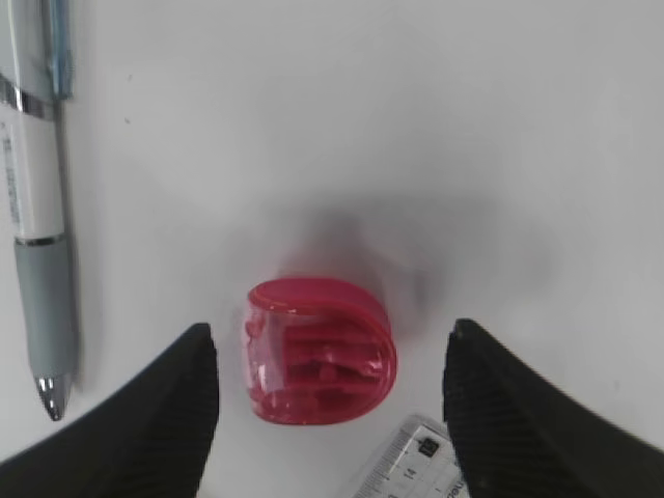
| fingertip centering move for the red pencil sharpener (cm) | left 0.3, down 0.5 |
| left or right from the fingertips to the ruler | right |
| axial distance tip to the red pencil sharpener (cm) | 0.7 |
